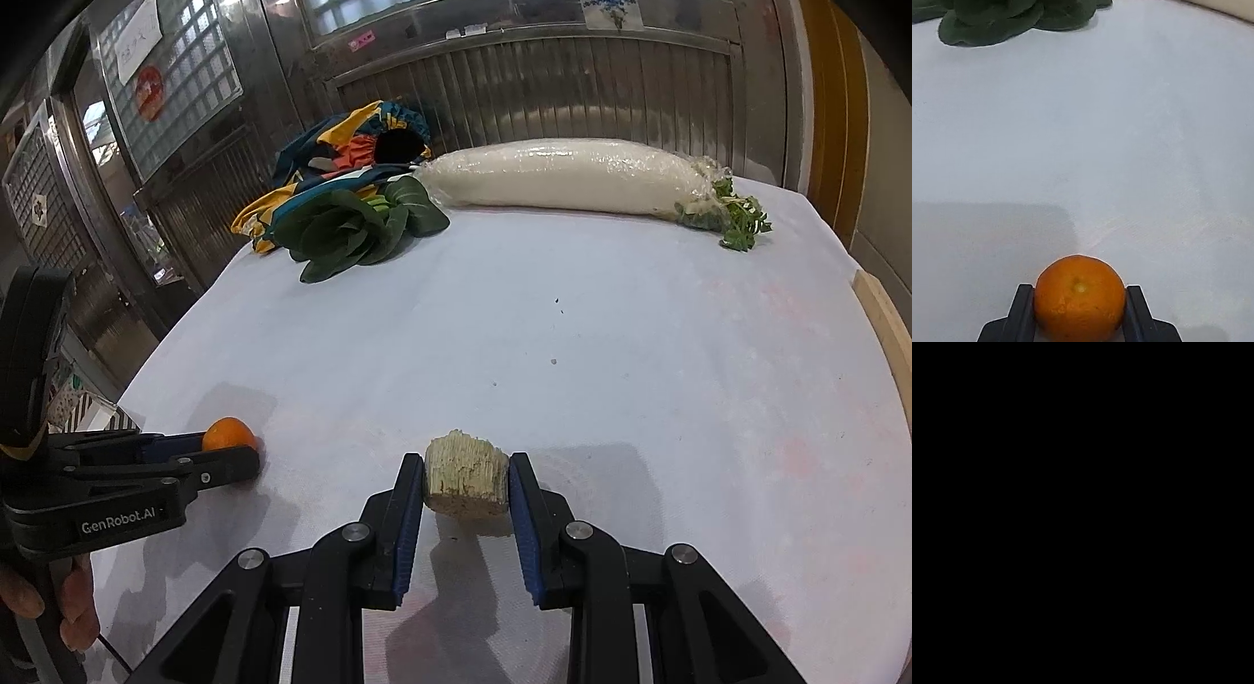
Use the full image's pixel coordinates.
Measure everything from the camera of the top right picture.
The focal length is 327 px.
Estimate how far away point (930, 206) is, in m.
0.144
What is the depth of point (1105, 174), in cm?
16.2
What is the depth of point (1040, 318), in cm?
10.9
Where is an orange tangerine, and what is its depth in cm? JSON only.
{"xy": [1080, 309], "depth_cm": 10.3}
